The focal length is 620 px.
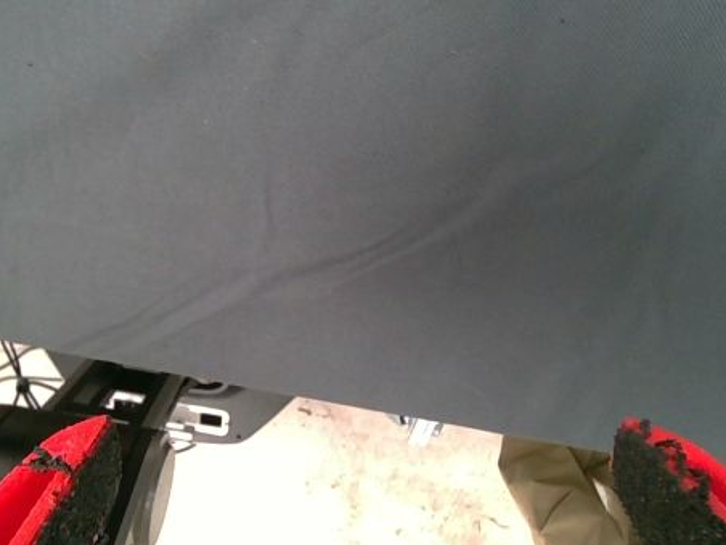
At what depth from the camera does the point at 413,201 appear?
24.3 centimetres

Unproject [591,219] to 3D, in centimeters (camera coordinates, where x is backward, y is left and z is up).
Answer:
(-24.9, -8.9, 2.1)

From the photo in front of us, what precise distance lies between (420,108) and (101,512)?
17.7 cm

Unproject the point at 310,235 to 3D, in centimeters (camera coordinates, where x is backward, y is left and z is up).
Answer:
(-25.1, 2.2, 1.5)

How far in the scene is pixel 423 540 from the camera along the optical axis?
4.253ft

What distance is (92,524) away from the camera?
0.084 meters

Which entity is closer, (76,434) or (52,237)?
(76,434)

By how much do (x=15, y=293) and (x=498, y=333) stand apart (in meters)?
0.214

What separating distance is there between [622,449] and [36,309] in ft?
0.823

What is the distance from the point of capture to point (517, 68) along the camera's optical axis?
0.218 metres

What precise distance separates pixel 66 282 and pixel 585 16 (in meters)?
0.227

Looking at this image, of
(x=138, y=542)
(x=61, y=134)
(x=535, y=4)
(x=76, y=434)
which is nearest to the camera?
(x=76, y=434)

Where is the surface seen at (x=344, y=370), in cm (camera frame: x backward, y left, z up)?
(-28.4, 0.9, -4.5)

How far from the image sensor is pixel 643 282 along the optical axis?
0.263m

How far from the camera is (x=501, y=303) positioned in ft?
0.878

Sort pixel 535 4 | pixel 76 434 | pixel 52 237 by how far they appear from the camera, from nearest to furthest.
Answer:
pixel 76 434
pixel 535 4
pixel 52 237

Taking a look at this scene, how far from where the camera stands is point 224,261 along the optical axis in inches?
10.08

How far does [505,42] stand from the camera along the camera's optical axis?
21.4 cm

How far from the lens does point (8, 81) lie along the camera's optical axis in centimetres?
21.8

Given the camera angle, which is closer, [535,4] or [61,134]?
[535,4]

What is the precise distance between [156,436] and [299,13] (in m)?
0.453

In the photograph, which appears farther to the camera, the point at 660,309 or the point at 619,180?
the point at 660,309

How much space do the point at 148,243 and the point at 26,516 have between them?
0.192m
